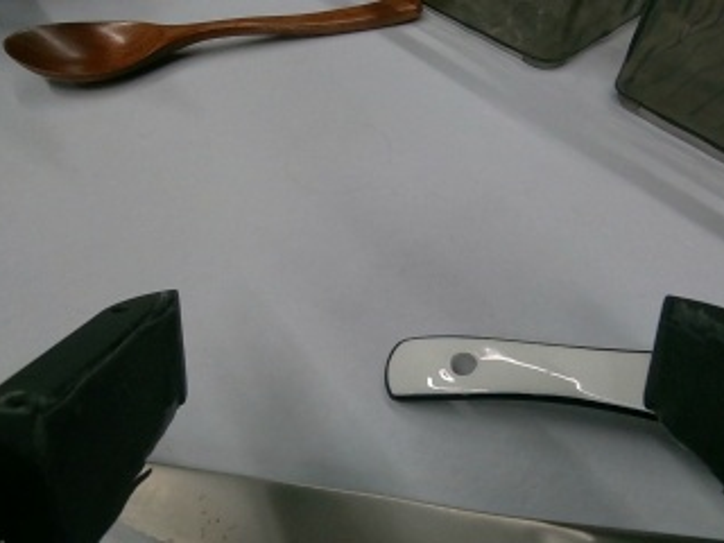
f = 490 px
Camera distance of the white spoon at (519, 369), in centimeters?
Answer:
11.5 centimeters
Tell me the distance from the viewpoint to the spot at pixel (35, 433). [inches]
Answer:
2.0 inches
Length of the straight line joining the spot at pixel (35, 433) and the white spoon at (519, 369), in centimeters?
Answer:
9.6 centimeters
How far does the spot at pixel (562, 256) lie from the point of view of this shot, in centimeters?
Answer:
14.5 centimeters
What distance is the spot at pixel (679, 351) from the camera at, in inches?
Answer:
3.0 inches
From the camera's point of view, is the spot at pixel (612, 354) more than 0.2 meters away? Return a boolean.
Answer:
False
